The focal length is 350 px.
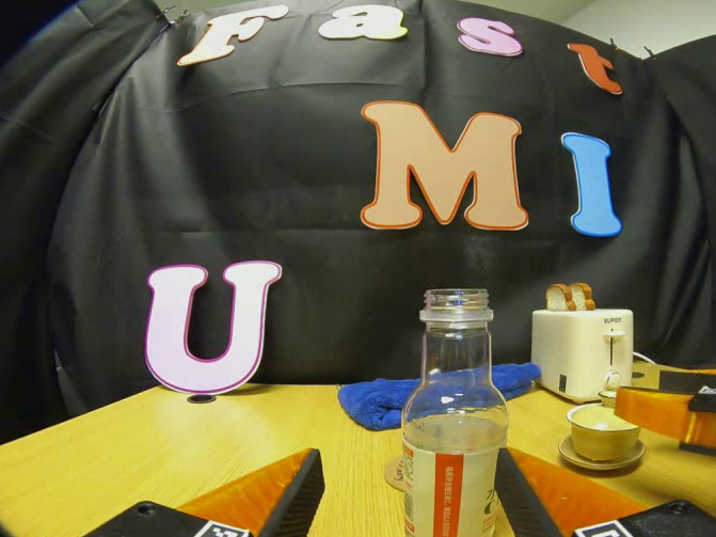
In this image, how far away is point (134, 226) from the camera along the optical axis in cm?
64.8

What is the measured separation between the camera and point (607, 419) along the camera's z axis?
223 mm

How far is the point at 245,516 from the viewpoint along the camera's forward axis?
77 mm

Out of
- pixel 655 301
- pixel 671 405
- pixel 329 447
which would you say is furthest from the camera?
pixel 655 301

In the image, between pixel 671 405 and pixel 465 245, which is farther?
pixel 465 245

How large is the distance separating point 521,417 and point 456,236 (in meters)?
0.39

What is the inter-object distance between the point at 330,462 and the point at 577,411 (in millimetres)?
253

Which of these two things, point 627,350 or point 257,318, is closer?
point 627,350

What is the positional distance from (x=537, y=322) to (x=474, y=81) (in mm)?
631

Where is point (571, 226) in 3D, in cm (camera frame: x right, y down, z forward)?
(45.8, -11.8, 63.6)

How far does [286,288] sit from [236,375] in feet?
0.67

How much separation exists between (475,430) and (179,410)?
19.02 inches

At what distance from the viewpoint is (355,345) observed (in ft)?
2.05

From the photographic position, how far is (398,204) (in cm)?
62.9

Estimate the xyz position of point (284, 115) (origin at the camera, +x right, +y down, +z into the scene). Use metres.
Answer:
(-0.167, -0.372, 0.655)

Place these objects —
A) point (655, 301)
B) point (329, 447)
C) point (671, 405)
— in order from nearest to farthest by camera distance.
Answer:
1. point (671, 405)
2. point (329, 447)
3. point (655, 301)

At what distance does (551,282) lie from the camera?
0.63m

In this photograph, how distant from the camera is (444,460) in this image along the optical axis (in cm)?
12.9

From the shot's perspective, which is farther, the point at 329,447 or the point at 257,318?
the point at 257,318

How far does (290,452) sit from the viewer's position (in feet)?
1.04

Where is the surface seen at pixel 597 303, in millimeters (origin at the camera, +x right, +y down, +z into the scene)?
(532, 76, 625)

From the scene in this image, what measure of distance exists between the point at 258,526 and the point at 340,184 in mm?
630

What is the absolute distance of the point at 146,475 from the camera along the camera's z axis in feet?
0.73
